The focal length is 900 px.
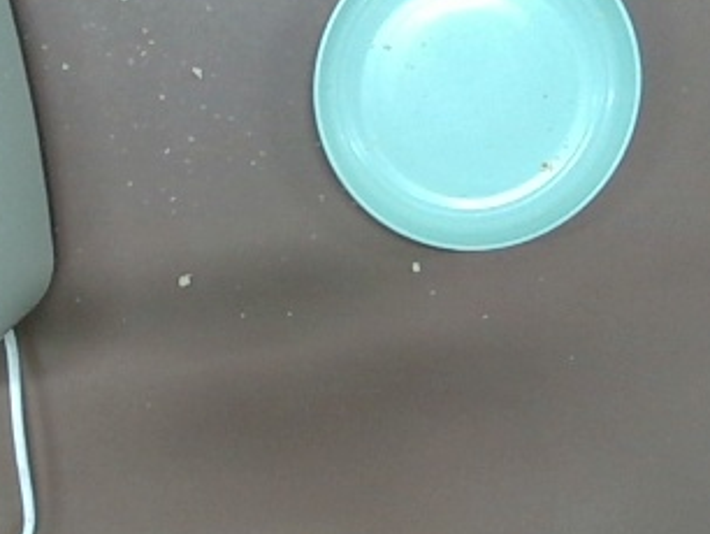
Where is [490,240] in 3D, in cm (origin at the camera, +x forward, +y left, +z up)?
(57.5, -8.5, 1.7)

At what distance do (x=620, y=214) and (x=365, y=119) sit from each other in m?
0.18

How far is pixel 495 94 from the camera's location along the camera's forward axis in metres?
0.56

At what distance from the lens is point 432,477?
62.8 centimetres

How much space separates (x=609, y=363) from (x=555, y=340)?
4.1 cm

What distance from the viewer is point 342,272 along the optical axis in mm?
591

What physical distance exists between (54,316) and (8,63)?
0.566 feet

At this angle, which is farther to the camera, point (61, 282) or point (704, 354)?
point (704, 354)

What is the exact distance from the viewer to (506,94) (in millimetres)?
564

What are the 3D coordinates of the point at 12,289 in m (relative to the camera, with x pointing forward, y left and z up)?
(0.480, 0.186, -0.012)

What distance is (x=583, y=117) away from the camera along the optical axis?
56.8 centimetres

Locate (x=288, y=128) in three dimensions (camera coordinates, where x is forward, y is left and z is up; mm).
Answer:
(567, 42, 88)

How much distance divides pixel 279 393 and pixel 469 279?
14.8cm

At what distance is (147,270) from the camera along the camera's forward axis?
0.58 metres

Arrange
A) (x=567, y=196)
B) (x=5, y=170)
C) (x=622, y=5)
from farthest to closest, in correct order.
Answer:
(x=567, y=196)
(x=622, y=5)
(x=5, y=170)

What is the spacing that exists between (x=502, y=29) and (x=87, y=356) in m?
0.34

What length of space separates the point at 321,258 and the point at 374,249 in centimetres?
3.5

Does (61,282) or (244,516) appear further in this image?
(244,516)

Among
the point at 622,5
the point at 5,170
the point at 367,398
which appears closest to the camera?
the point at 5,170

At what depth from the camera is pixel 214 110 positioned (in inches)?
22.08

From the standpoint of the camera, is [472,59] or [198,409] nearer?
[472,59]

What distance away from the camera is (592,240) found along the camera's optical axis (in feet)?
1.96

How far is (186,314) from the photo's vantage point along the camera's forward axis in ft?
1.94
